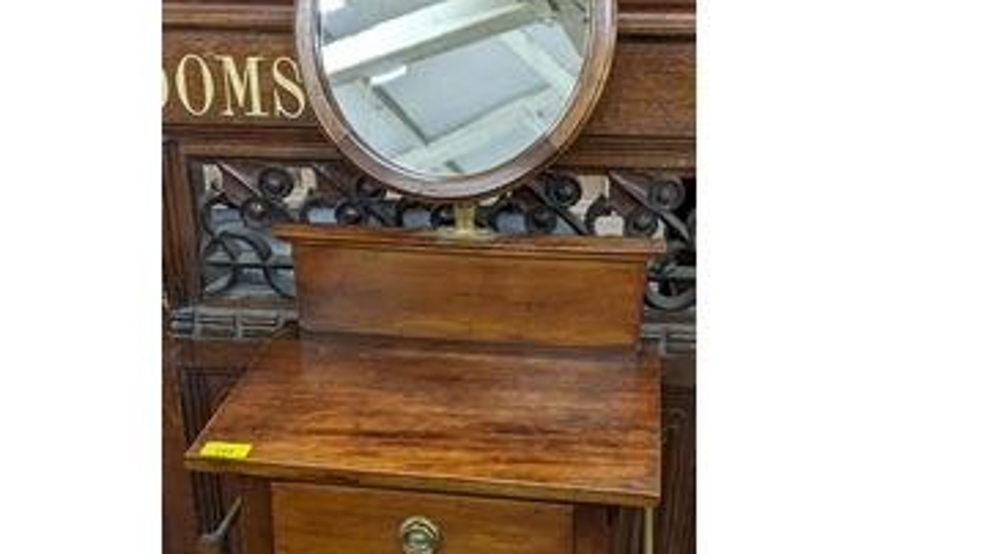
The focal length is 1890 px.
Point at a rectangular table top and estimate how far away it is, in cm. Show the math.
Location: (445, 418)
Opposite edges: (220, 412), (653, 423)
Size in pixels = √((653 - 220)² + (423 - 412)²) = 433 px
True size ≈ 40.3 cm
Distance from the camera = focal length × true size / size in pixels = 1890 × 40.3 / 433 = 175.9 cm
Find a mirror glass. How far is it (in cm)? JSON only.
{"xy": [453, 26], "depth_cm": 181.6}
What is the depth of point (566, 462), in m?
1.683
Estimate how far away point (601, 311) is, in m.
1.889
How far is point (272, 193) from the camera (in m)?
2.012
